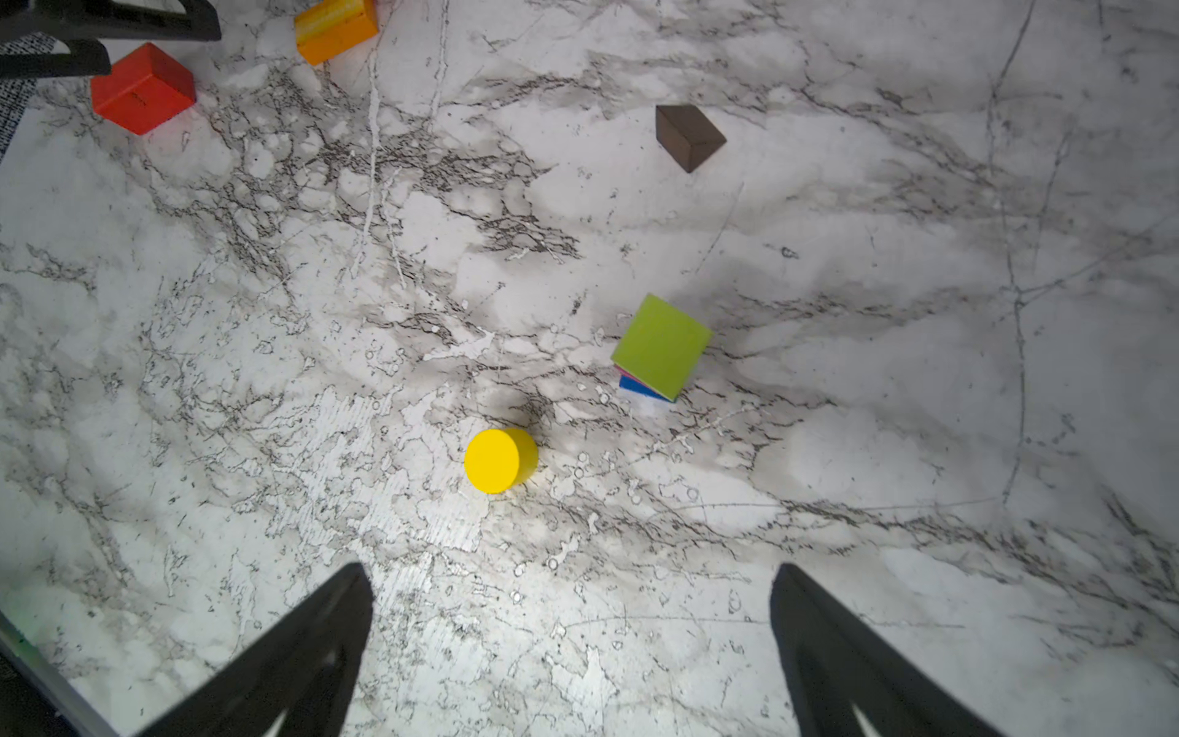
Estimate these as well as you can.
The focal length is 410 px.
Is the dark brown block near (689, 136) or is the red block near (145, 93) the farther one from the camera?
The red block
